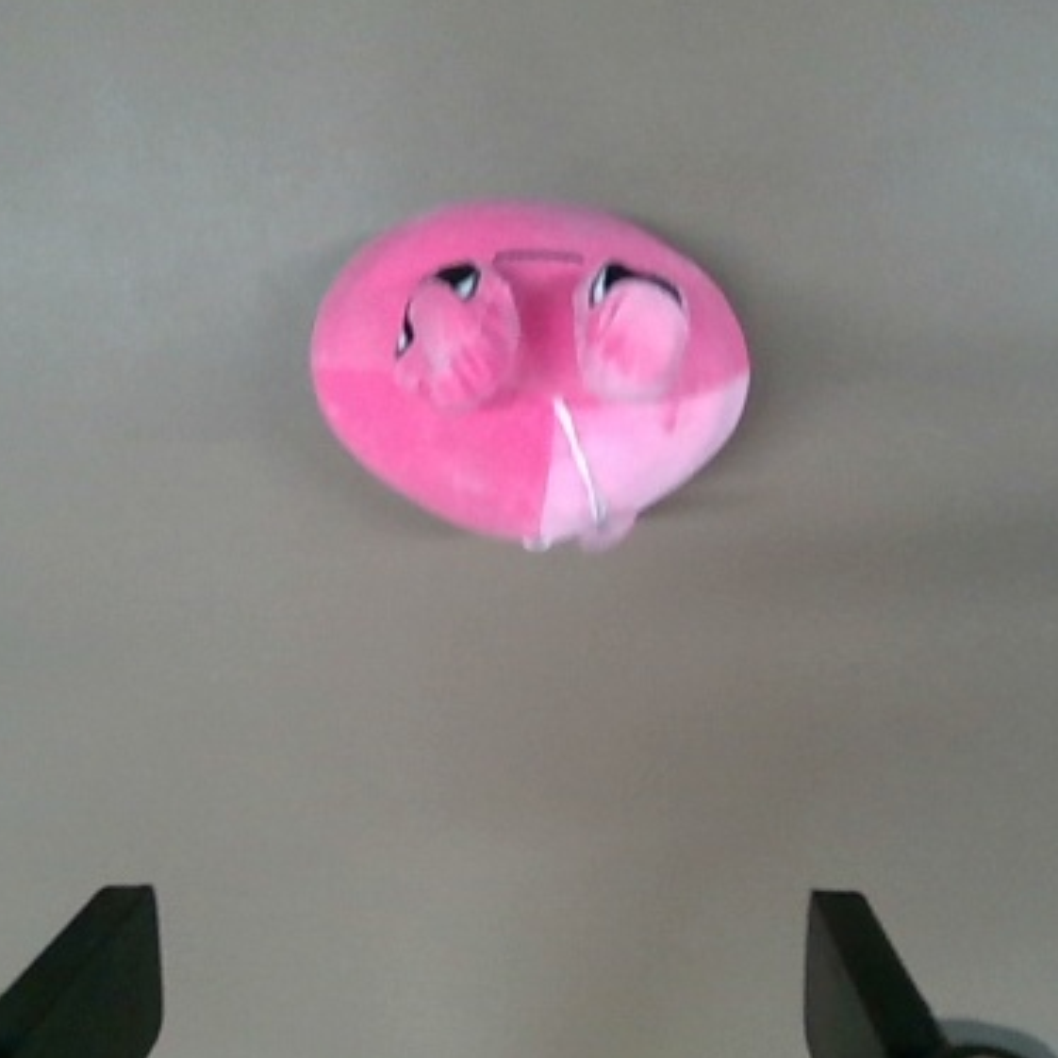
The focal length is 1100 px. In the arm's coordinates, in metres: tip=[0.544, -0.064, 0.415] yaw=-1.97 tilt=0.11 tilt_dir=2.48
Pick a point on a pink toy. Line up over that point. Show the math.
Pink toy: pixel (527, 366)
Spot straight below the gripper: (554, 509)
Gap right in the picture ≈ -0.005 m
Gap up in the picture ≈ 0.079 m
Picture right, in the arm's axes = (cos(yaw), sin(yaw)) = (cos(-1.97), sin(-1.97)) = (-0.389, -0.921)
Picture up, in the arm's axes = (-sin(yaw), cos(yaw)) = (0.921, -0.389)
Move = gap right · picture right + gap up · picture up = -0.005 · (-0.389, -0.921) + 0.079 · (0.921, -0.389) = (0.075, -0.026) m
Goal = tip + move = (0.544, -0.064) + (0.075, -0.026) = (0.619, -0.090) m
Distance to move = √(0.075² + (-0.026)²) = 0.079 m
Lined up before the move (within 0.02 m)? 0.079 ≥ 0.02, so no
